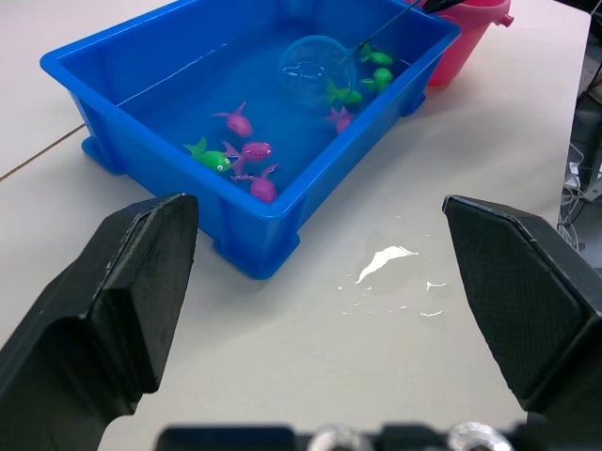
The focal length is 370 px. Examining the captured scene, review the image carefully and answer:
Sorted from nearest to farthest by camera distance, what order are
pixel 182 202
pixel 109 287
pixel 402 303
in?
pixel 109 287, pixel 182 202, pixel 402 303

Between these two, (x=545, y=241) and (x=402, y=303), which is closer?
(x=545, y=241)

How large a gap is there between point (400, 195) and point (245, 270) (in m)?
0.151

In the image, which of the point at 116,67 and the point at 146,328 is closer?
the point at 146,328

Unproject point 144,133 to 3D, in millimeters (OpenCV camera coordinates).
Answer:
(-87, -50, 206)

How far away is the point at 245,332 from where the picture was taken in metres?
0.235

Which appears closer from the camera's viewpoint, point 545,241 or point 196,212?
point 545,241

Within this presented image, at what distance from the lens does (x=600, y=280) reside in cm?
6.0

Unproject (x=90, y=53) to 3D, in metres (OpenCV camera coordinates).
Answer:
(-0.140, -0.115, 0.247)

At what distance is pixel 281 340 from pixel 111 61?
22.8 cm

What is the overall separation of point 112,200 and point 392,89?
21.9 centimetres

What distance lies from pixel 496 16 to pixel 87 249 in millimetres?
421

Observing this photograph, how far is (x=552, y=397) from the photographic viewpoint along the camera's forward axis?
0.064 m

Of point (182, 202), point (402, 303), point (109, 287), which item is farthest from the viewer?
point (402, 303)

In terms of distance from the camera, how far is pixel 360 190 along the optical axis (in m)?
0.313

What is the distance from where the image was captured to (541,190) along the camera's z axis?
35.5cm

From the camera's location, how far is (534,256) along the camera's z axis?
66mm

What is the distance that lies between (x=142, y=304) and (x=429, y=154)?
338 millimetres

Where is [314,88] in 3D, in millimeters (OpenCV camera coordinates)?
(14, -125, 344)

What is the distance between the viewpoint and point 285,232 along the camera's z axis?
236 mm

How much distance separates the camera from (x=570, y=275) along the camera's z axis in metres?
0.060

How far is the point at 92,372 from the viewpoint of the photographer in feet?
0.194

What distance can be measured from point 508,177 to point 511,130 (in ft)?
0.246
